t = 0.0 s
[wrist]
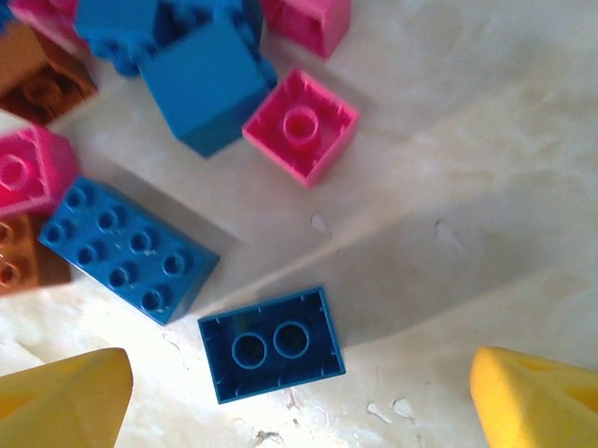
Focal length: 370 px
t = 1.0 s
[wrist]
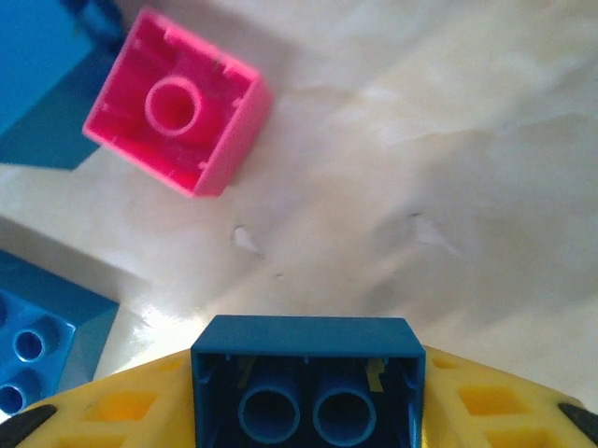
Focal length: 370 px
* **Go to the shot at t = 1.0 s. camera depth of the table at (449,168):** 10.0 centimetres
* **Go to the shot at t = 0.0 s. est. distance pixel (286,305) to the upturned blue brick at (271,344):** 1.5 centimetres
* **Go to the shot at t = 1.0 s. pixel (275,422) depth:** 7.6 centimetres
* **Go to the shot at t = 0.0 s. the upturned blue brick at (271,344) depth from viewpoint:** 13.8 centimetres
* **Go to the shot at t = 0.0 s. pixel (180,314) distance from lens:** 15.0 centimetres
